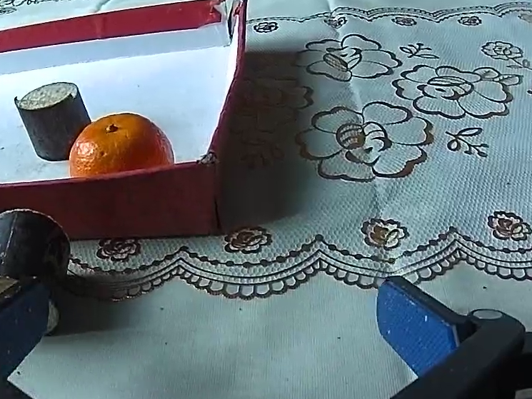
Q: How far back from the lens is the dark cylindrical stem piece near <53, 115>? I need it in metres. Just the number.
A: 0.25
